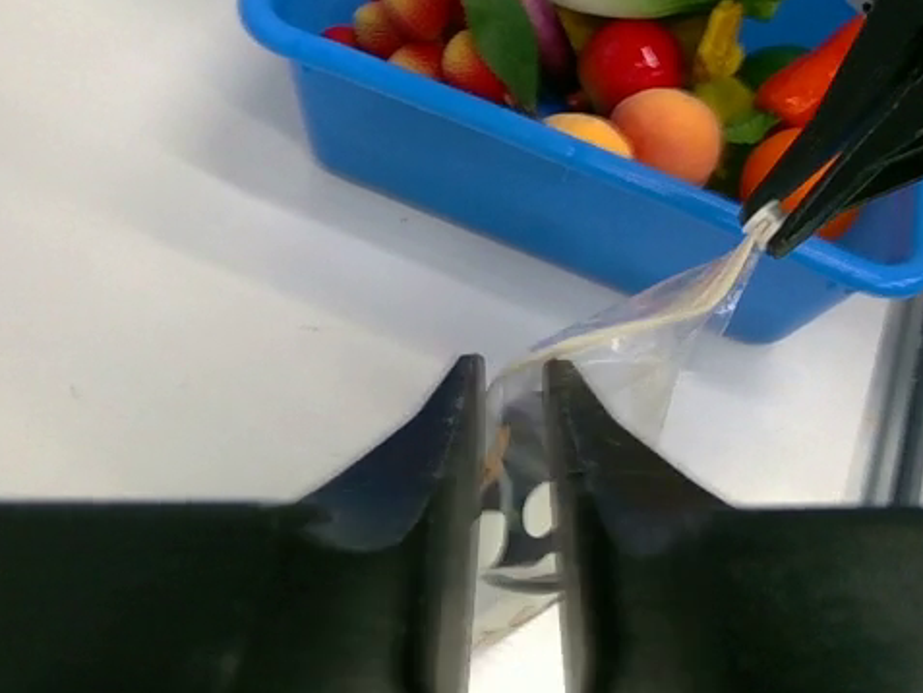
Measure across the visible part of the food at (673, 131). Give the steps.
Actual size ≈ 7.2 cm
Opposite edges: (620, 105), (721, 155)
Size in pixels = sqrt((721 - 620)^2 + (155 - 105)^2) = 113 px
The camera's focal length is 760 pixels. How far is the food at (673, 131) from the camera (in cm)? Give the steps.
Distance from the camera = focal length * actual size / size in pixels = 760 * 7.2 / 113 = 48.4 cm
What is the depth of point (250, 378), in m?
0.404
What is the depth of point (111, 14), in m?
0.529
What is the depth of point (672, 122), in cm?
46.2
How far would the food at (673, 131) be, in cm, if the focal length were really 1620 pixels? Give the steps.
Distance from the camera = focal length * actual size / size in pixels = 1620 * 7.2 / 113 = 103.2 cm
